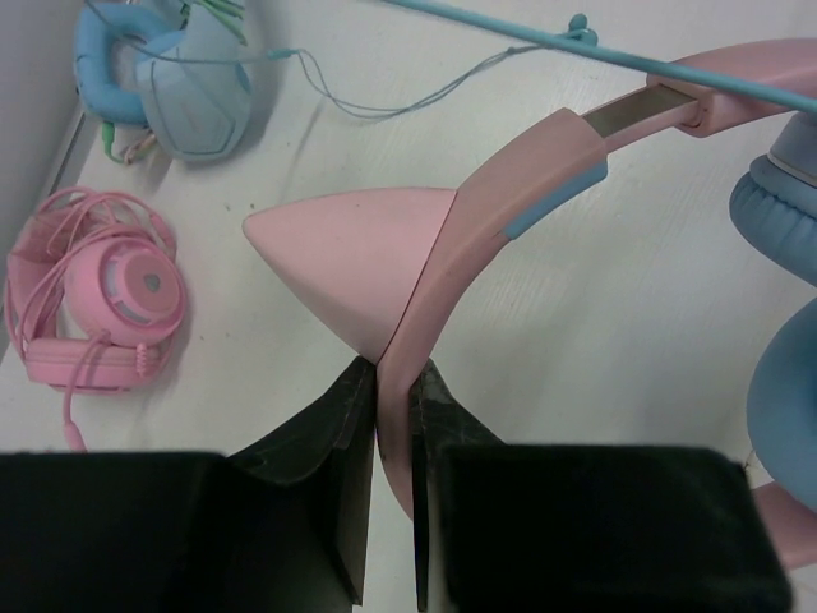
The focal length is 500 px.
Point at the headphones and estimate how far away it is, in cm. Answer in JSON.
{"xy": [89, 252], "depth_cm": 41.4}
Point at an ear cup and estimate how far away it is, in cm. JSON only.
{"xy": [123, 284], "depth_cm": 41.4}
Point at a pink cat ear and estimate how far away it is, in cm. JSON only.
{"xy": [350, 252], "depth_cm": 11.9}
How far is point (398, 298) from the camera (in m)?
0.118
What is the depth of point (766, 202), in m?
0.116
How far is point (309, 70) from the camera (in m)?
0.481
